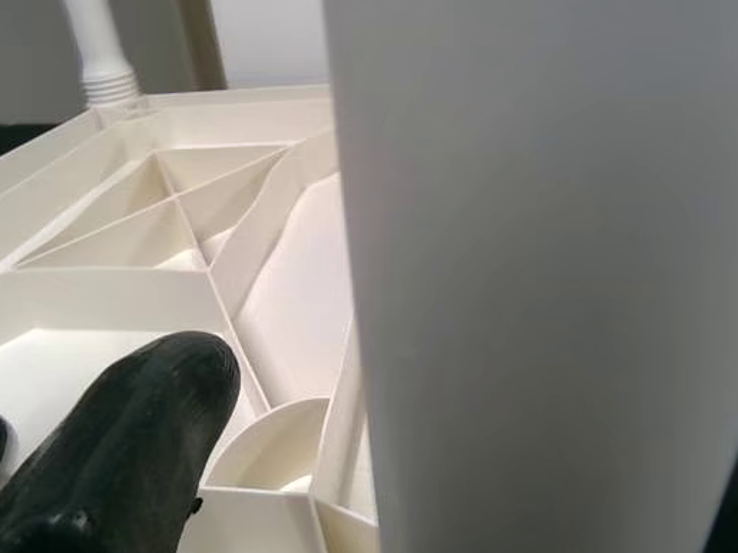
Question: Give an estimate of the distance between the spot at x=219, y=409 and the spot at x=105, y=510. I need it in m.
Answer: ~0.029 m

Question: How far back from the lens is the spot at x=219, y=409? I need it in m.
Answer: ~0.085 m

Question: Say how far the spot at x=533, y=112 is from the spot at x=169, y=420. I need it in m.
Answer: ~0.055 m

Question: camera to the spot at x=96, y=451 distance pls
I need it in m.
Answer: ~0.060 m

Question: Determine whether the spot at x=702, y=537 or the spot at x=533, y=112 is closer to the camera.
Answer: The spot at x=533, y=112

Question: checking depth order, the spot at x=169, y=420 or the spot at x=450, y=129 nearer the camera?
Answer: The spot at x=450, y=129

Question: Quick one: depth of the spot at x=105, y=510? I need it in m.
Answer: ~0.056 m

